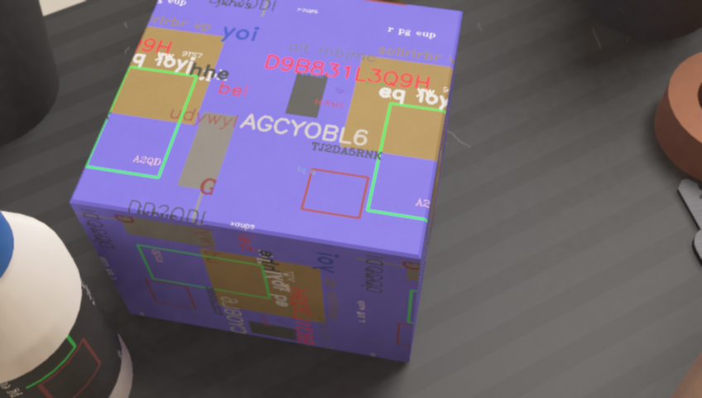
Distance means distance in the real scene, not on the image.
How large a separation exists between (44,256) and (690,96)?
0.780ft

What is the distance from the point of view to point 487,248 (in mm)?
310

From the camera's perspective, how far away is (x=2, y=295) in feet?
0.682

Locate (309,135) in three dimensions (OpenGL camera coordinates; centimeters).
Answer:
(-1.2, 1.8, -24.6)

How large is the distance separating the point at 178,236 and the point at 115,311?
73 mm

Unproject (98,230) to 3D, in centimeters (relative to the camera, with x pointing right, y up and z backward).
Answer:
(-7.4, -0.9, -24.7)

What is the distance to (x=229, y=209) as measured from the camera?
0.233 meters

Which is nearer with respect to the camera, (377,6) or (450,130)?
(377,6)

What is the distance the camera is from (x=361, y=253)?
228 mm

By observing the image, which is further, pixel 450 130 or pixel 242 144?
pixel 450 130

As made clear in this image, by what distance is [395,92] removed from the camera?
0.834 ft

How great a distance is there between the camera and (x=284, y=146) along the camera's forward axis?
24.4 centimetres

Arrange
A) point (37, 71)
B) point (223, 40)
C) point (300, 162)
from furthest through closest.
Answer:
point (37, 71) → point (223, 40) → point (300, 162)

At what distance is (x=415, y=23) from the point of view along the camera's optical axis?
269 mm

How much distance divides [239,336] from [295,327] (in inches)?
0.99

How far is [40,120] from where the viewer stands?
344mm

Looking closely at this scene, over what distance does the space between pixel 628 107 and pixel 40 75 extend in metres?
0.234

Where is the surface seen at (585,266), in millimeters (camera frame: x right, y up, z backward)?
(84, -24, -305)

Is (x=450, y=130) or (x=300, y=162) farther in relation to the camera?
(x=450, y=130)

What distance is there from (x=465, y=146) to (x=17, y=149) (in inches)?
6.99

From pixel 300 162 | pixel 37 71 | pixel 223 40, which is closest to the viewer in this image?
pixel 300 162

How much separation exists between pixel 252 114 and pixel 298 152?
20mm

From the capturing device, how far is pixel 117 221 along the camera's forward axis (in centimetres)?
24.0
